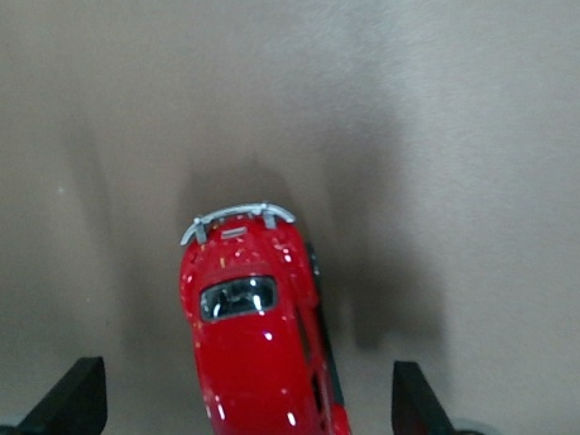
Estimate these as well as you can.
Question: For a straight-on approach to the toy at pixel <259, 358>, what lateral and vertical repositioning does the gripper need first?
Answer: 3 mm to the right; 18 mm up.

